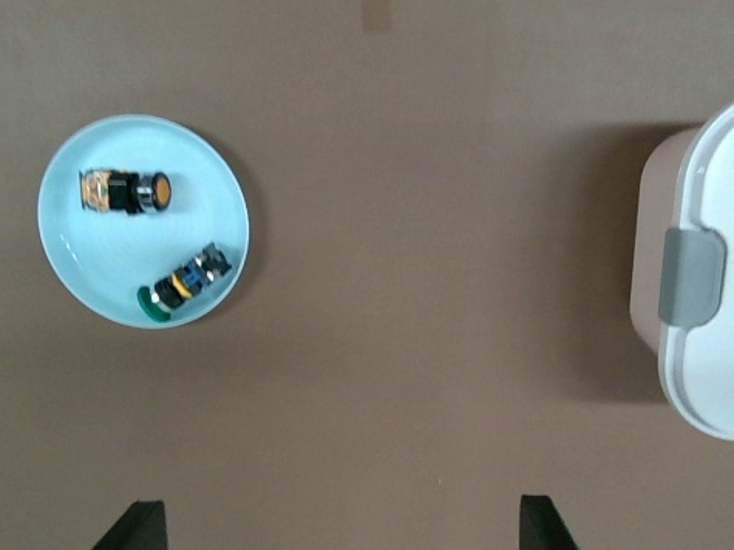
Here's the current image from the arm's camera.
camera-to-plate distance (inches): 21.1
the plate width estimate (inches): 7.3
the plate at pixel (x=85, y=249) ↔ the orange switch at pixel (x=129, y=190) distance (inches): 3.3
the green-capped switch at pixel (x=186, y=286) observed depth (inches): 20.1
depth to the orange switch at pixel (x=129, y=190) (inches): 19.5
